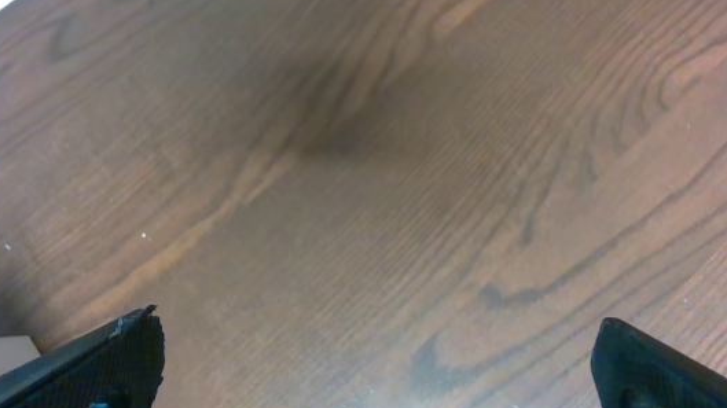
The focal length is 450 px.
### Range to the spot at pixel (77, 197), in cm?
40.2cm

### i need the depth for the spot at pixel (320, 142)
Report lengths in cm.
38.8cm

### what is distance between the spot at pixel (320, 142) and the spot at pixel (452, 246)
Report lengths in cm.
14.3cm

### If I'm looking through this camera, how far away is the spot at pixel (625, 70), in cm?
37.2cm

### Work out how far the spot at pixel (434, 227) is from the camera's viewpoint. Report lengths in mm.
359mm

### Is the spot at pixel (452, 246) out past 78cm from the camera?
nope

